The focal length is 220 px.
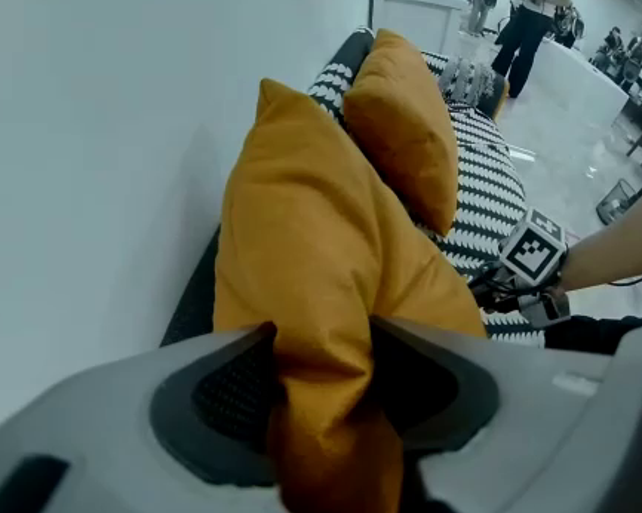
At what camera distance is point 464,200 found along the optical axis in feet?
1.71

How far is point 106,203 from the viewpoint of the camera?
9.7 cm

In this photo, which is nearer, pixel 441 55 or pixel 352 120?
pixel 352 120

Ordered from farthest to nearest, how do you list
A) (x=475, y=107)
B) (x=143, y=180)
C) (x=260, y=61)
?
(x=475, y=107) → (x=260, y=61) → (x=143, y=180)

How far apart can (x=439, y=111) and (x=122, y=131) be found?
54.0cm

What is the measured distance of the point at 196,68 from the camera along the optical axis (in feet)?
0.39

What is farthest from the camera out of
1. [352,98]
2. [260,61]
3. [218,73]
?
[352,98]

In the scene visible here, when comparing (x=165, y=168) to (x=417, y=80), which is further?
(x=417, y=80)

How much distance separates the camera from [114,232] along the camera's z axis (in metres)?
0.11

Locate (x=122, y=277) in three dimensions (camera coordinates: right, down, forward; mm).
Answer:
(-133, 20, 122)

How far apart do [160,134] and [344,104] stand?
283 millimetres

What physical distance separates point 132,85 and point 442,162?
0.47 meters

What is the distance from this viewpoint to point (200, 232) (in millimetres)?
195

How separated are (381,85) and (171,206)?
34.6cm

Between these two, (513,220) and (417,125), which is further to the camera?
(513,220)

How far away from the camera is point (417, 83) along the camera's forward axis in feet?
1.18

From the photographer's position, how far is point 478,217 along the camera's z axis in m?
0.51

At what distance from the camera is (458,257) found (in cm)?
49.0

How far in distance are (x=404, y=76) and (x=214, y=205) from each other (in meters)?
0.42

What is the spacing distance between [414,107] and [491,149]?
0.51 m

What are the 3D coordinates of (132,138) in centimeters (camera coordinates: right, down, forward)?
(-11.6, -6.8, 9.9)

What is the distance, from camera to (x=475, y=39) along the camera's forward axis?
2.03 meters

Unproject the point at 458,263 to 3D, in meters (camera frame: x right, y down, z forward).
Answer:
(0.321, 0.024, 0.483)
